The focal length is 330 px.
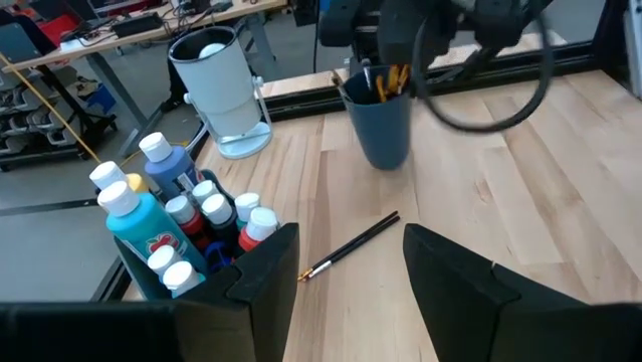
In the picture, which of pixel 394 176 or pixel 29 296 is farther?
pixel 29 296

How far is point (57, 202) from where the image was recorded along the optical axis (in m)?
2.249

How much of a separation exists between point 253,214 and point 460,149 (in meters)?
0.326

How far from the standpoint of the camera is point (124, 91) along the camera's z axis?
8.274ft

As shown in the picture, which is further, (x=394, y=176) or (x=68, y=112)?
(x=68, y=112)

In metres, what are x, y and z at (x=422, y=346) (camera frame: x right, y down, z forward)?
(0.095, 0.155, 0.300)

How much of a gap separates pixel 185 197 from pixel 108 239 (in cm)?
183.9

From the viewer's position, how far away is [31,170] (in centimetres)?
268.3

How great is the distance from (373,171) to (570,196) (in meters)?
0.245

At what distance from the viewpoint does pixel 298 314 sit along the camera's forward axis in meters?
0.352

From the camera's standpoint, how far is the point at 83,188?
7.557ft

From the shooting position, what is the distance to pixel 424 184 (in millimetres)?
445

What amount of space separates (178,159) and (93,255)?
5.993 ft

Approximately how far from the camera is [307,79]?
2.448 feet

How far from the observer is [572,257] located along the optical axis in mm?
325

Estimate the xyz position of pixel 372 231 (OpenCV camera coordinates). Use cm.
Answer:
(6.4, 6.3, 40.5)

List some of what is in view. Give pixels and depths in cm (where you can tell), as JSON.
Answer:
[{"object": "slate-blue cup", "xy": [381, 121], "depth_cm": 39.0}, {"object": "tall cylinder", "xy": [219, 84], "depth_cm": 49.8}, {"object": "loose brush", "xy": [352, 244], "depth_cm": 39.7}, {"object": "dark blue basket", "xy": [166, 287]}]
